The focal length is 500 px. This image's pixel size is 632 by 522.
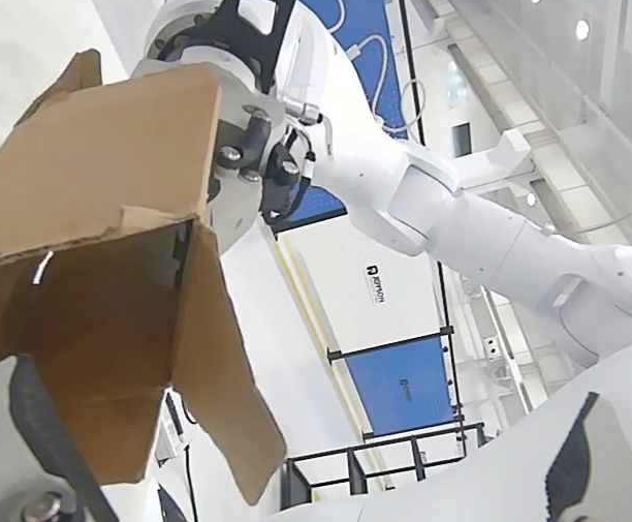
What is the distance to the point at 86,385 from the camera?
17.7 centimetres

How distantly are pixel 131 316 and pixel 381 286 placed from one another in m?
3.77

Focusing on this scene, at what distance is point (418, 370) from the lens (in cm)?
409.5

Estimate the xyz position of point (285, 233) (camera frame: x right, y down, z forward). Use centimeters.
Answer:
(-22.5, -19.7, 382.6)

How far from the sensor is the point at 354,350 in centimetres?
409.1

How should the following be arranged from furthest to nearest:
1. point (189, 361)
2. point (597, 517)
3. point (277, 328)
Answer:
point (277, 328), point (189, 361), point (597, 517)

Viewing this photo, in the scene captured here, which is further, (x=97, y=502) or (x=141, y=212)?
(x=141, y=212)

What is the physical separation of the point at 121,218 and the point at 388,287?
383.5 centimetres

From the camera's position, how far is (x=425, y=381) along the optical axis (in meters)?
4.13

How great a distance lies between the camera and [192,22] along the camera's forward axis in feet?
0.95

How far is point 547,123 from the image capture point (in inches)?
233.40

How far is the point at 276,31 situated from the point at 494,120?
653.1cm

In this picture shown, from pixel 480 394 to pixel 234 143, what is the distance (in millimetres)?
5203

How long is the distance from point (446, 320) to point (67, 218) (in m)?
4.04

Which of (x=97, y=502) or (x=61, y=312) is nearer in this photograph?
(x=97, y=502)

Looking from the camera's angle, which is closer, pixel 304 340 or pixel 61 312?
pixel 61 312

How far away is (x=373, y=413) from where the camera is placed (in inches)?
169.56

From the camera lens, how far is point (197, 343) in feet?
0.49

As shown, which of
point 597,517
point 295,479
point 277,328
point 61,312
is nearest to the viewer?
point 597,517

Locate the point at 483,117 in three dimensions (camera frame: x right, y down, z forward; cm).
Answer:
(199.1, -167.6, 626.6)

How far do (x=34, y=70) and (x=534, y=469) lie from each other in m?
0.55

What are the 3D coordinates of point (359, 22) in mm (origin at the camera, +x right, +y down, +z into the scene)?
(235, -1245, 2917)

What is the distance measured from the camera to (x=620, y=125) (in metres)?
4.89
